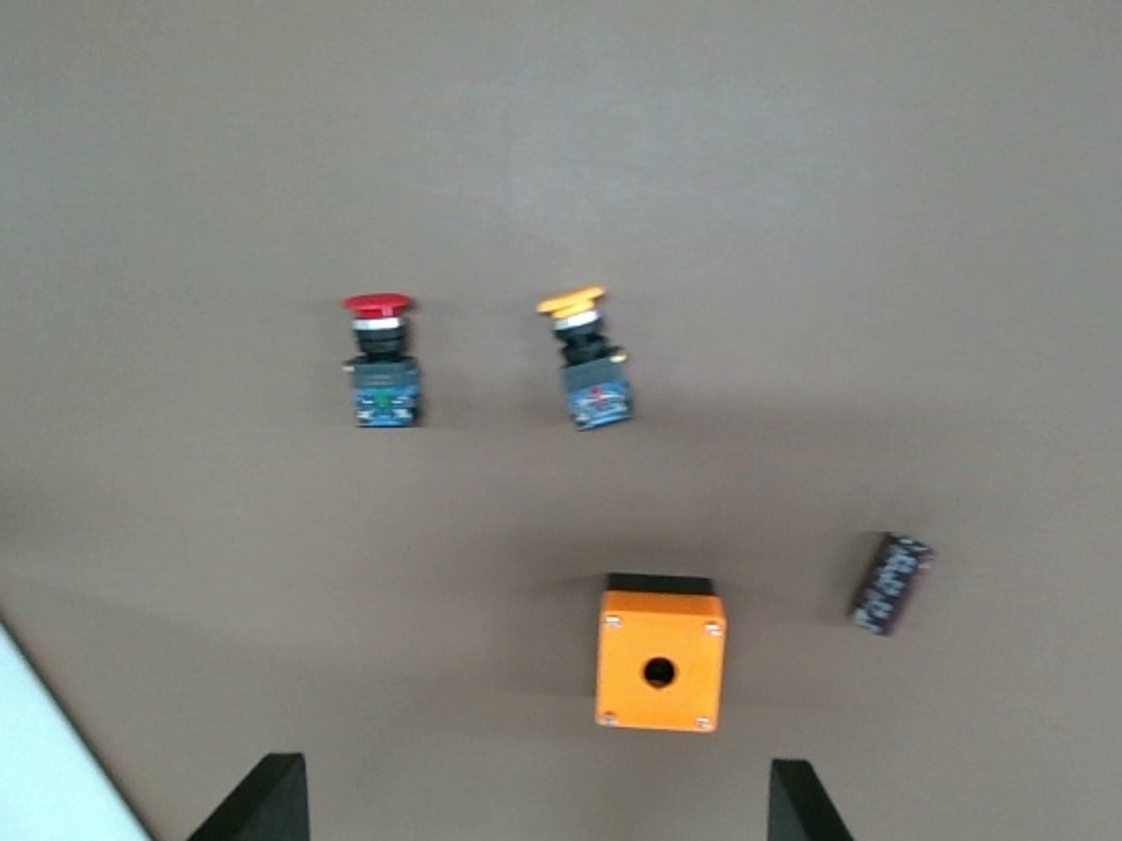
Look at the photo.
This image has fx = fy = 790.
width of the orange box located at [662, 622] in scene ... 7.3 cm
